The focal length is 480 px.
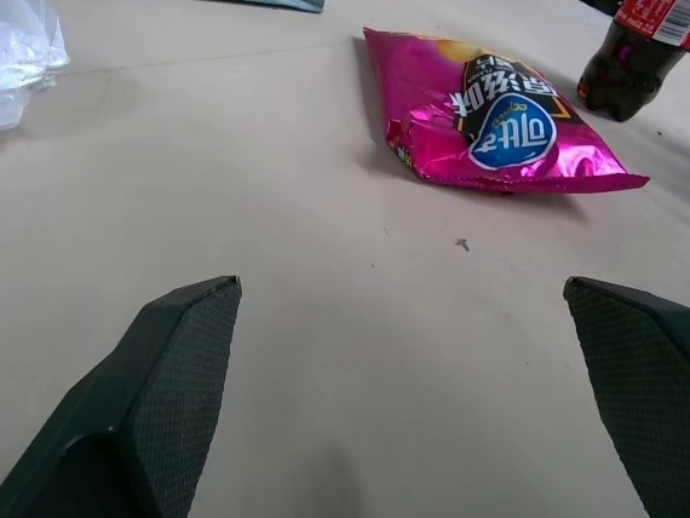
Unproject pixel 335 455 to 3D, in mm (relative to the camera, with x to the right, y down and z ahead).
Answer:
(-2, 54, 129)

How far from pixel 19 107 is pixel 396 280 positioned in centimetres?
17.3

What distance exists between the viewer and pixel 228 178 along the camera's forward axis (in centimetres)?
20.9

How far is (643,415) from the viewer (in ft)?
0.244

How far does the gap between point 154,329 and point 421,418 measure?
9.5cm

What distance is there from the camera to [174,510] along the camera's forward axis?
6.8 cm

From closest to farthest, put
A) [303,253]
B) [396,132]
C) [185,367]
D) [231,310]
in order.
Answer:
[185,367]
[231,310]
[303,253]
[396,132]

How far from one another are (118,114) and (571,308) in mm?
216

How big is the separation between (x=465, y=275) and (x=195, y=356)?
0.460 ft

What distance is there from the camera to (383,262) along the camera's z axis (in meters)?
0.192

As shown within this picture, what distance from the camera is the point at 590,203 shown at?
0.260m

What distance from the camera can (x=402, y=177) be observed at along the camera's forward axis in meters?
0.239

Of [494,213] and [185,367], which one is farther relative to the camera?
[494,213]

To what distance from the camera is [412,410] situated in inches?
5.64

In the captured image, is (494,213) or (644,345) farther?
(494,213)

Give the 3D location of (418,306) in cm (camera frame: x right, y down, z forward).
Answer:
(2.7, 1.8, 17.8)

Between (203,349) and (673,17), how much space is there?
383 millimetres

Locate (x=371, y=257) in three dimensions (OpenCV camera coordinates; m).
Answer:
(0.011, -0.001, 0.193)

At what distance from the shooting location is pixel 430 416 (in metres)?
0.142

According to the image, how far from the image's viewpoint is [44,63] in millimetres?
201

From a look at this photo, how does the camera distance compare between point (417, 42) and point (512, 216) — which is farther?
point (417, 42)

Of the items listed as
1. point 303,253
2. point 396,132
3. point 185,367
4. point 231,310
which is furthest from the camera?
point 396,132

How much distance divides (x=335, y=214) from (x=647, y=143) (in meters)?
0.273
